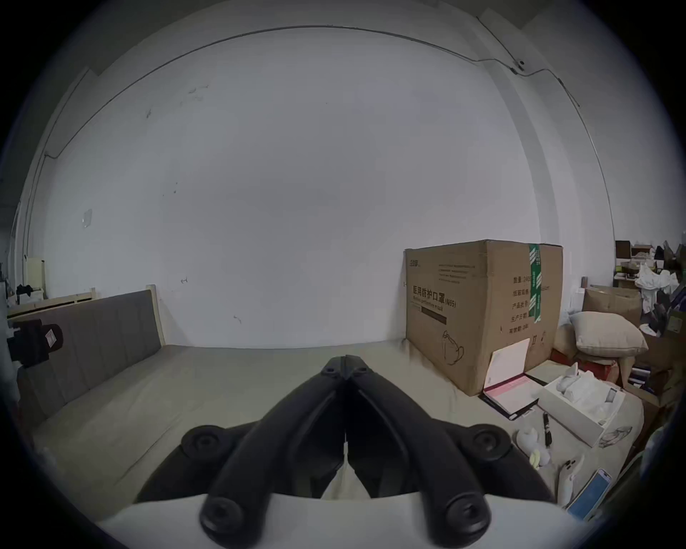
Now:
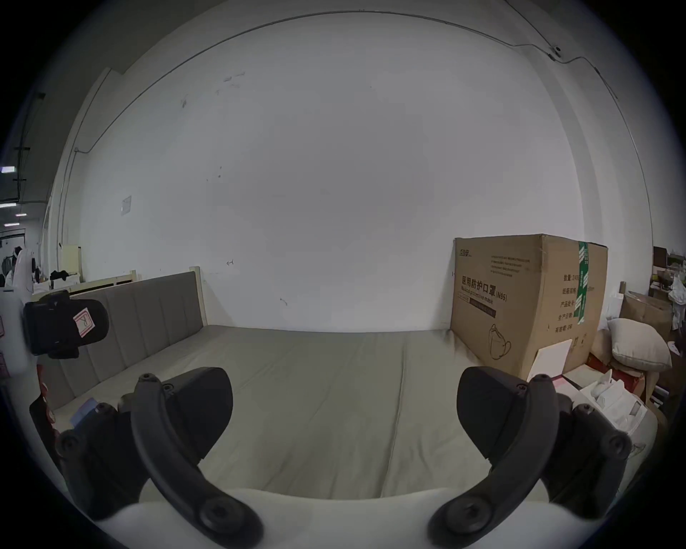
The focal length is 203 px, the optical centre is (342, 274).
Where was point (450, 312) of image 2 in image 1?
[404, 321]
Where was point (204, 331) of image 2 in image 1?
[162, 351]
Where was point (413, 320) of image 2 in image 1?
[367, 332]
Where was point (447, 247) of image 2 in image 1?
[398, 259]
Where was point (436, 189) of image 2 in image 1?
[385, 202]
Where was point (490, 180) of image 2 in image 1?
[440, 191]
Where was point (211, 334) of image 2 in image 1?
[169, 355]
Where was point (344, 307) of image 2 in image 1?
[297, 323]
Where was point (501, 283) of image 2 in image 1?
[449, 291]
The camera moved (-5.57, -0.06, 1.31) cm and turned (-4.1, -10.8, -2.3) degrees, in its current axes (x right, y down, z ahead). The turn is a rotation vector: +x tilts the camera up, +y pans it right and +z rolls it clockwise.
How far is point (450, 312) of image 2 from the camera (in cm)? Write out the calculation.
Match in image 1: (404, 321)
Lens distortion: too large to triangulate
Estimated depth ≈ 102.1 cm
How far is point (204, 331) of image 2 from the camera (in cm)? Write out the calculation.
Match in image 1: (162, 351)
Lens distortion: too large to triangulate
Estimated depth ≈ 102.2 cm
